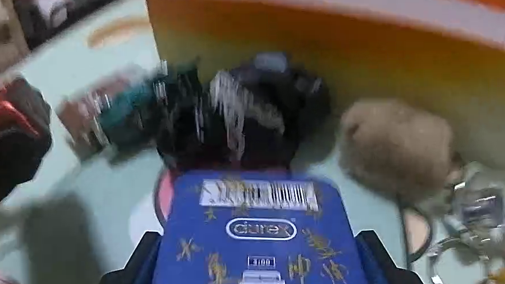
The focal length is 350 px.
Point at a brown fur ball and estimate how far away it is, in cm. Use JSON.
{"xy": [396, 141], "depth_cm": 13.7}
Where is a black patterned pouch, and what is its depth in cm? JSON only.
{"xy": [259, 113], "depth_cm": 14.2}
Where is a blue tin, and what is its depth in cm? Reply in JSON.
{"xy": [259, 248], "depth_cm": 10.3}
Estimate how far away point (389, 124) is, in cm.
14.3
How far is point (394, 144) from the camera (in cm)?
13.8
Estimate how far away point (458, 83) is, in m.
0.137
